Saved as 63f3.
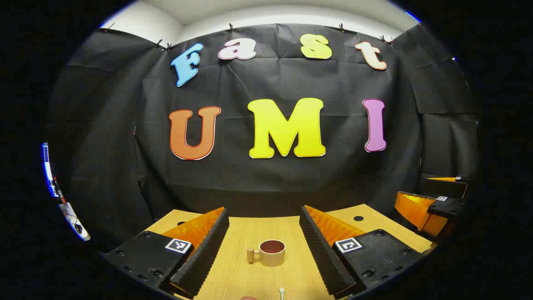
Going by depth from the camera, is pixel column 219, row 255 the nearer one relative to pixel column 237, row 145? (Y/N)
Y.
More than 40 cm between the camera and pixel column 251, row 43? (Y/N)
Y.
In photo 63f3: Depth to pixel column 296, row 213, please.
63.9 cm.
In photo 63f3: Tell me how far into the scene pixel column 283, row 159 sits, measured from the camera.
63.9 cm.
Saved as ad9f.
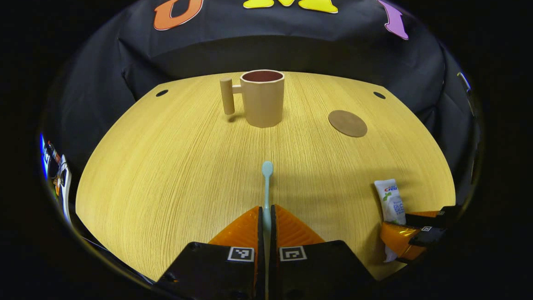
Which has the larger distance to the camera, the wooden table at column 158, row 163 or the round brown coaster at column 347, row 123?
The round brown coaster.
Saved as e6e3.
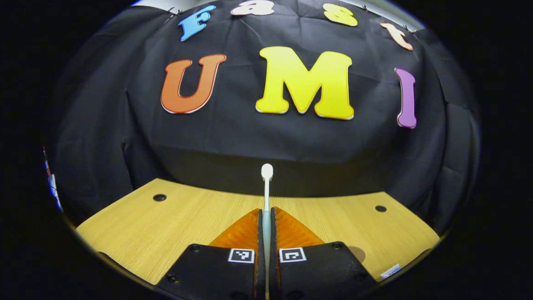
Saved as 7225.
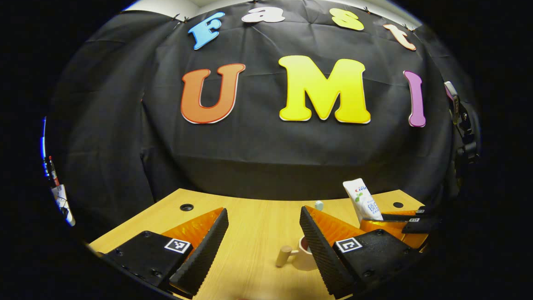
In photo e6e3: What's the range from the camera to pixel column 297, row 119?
46.7 cm.
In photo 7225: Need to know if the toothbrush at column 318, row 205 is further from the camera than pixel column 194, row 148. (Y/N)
N.
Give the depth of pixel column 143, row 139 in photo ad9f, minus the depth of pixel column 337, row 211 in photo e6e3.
-15.9 cm.
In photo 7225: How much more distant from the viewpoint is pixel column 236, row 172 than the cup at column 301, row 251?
33.5 cm.
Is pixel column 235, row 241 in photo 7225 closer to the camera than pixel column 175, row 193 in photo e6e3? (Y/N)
Y.
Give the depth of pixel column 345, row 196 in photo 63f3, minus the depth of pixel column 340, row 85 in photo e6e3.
21.3 cm.
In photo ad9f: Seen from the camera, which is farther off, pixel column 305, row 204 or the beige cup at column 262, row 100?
The beige cup at column 262, row 100.
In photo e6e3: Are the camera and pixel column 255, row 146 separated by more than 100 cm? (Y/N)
N.
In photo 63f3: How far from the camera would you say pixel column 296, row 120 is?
62.6 cm.
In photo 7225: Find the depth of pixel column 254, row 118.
50.6 cm.
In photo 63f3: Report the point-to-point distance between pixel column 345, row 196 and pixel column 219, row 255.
63.2 cm.
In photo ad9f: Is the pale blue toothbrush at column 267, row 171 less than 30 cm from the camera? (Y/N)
Y.
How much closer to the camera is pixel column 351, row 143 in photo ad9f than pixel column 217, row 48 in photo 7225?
26.0 cm.
